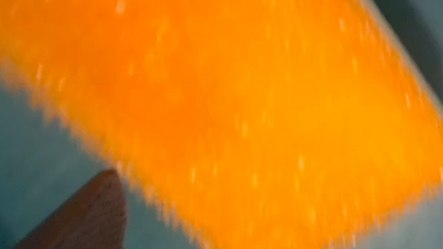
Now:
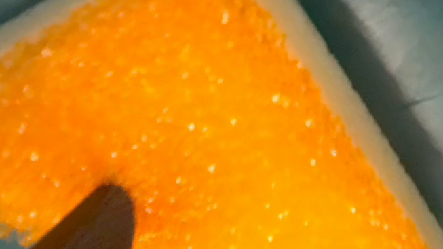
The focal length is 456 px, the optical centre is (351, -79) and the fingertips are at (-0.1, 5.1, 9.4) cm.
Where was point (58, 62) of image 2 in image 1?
out of view
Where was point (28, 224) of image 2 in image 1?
[38, 74]
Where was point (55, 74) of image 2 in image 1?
out of view
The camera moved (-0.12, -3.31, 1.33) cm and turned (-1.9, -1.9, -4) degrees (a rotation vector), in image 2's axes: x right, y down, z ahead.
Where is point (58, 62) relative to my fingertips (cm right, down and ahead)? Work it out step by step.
Same point in image 1: out of view, so can't triangulate
Depth ≈ 8.1 cm
Right of the camera ≈ -5.2 cm
Down from the camera ≈ 2.3 cm
Offset = (right, down, depth) − fingertips = (-5.2, 2.3, 8.1) − (-0.1, 5.1, 9.4) = (-5.1, -2.8, -1.3) cm
Between the fingers? no
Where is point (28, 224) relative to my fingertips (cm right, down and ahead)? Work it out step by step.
Same point in image 1: (38, 74)
Lens distortion: small
Without the rotation = (38, 74) rotated by (1.9, 1.9, 4) degrees = (54, 33)
Shift in y = 33 − 224 = -191 px
Pixels from centre = 33 − (-79) = 112 px
Depth = (focal length × move down − pixels from centre × move ahead) ÷ shift = (456 × (-3.31) − 112 × 1.33) ÷ (-191) = (-1509.36 − 148.96) ÷ (-191) = -1658.32 ÷ (-191) = 8.7 cm
Right of the camera ≈ -6.2 cm
Down from the camera ≈ 5.4 cm
Offset = (right, down, depth) − fingertips = (-6.2, 5.4, 8.7) − (-0.1, 5.1, 9.4) = (-6.1, 0.3, -0.7) cm
Between the fingers? no
